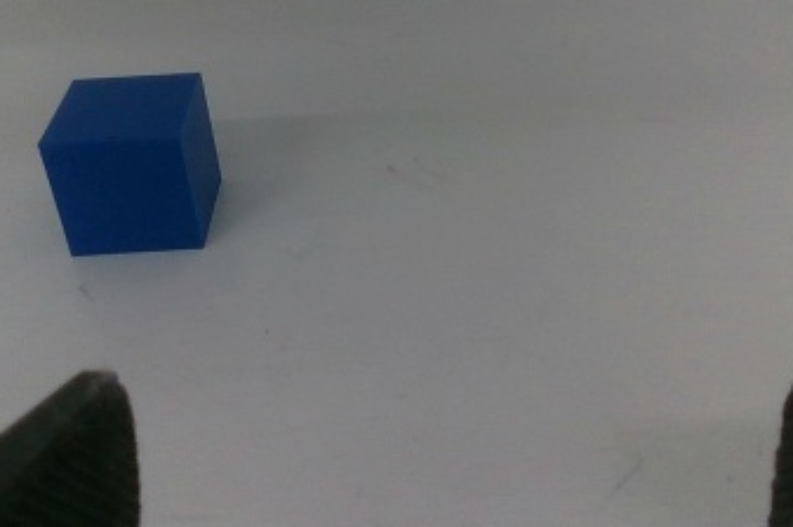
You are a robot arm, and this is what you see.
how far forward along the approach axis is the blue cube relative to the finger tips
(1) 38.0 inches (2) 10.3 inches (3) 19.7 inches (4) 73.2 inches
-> (2)
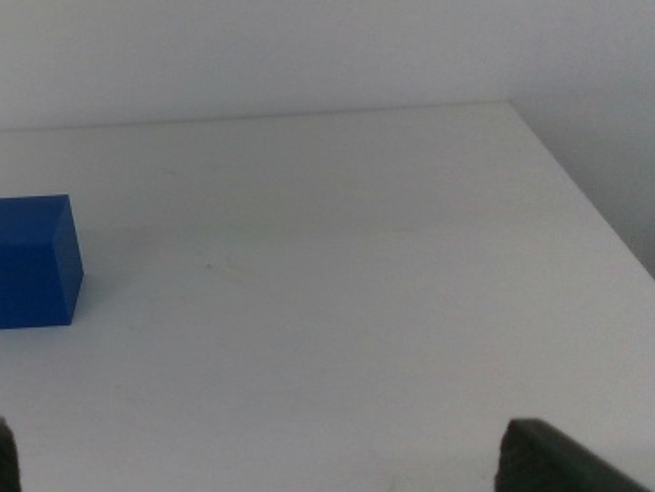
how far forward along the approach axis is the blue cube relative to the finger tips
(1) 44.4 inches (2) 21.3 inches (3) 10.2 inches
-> (3)
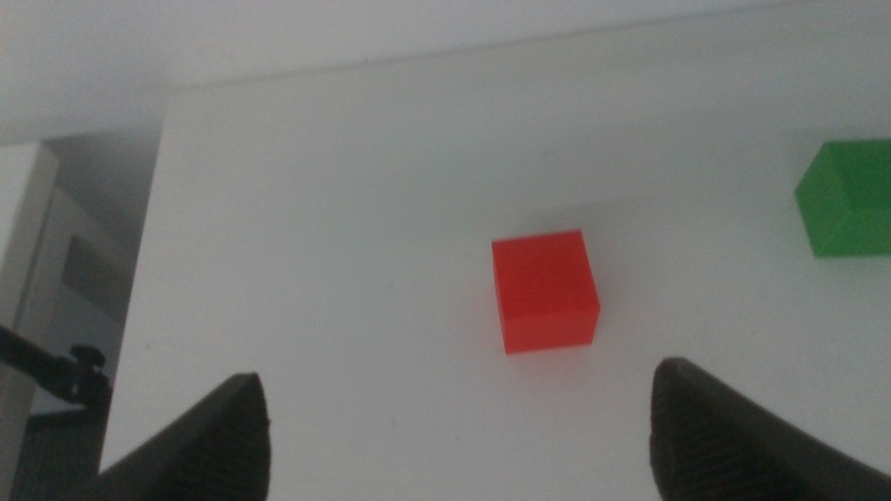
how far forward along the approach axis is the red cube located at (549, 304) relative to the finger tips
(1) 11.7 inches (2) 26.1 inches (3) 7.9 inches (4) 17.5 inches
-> (3)
